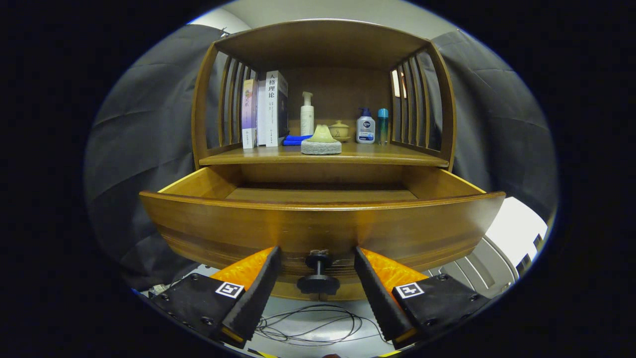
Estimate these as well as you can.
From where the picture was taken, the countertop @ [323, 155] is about 27.2 cm away.
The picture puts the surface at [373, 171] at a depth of 45.4 cm.
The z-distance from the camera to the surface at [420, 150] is 37.5 cm.
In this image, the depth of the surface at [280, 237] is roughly 13.4 cm.
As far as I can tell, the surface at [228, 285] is 6.3 cm from the camera.
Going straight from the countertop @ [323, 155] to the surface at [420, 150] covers 28.8 cm.
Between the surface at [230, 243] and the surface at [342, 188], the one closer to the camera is the surface at [230, 243].
